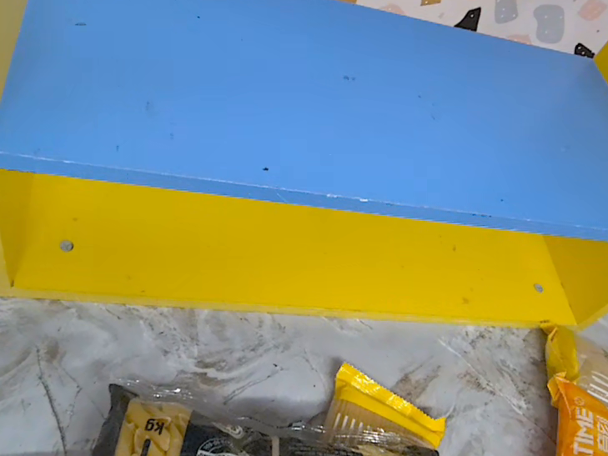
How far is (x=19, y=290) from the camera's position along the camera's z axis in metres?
0.390

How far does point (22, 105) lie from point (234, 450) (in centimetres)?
21.7

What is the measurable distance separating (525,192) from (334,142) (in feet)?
0.471

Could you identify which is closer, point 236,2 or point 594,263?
point 236,2

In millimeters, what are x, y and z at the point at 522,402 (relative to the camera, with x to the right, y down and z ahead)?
(186, 139, 478)

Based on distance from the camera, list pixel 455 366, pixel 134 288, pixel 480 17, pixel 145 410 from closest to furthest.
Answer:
1. pixel 145 410
2. pixel 134 288
3. pixel 455 366
4. pixel 480 17

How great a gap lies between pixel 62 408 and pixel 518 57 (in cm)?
45.1

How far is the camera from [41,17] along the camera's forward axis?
0.352 meters

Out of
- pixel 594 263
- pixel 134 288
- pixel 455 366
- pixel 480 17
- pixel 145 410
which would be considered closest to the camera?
pixel 145 410

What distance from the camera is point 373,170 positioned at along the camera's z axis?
36.7cm

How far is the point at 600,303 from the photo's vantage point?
512 mm

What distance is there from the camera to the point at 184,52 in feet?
1.231

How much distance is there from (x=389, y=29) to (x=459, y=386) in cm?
28.1

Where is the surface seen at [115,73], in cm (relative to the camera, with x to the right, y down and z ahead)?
(-11.6, -8.8, 34.5)

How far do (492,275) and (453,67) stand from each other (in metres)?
0.188

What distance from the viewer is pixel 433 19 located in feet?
2.087

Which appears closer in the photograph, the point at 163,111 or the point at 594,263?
the point at 163,111

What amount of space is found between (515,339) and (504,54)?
0.784 ft

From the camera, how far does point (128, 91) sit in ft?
1.118

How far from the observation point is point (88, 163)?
304 millimetres

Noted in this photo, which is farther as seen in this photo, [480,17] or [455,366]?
[480,17]

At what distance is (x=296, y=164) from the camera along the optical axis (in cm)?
34.9

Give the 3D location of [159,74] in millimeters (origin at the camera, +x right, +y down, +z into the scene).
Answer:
(-91, -90, 356)
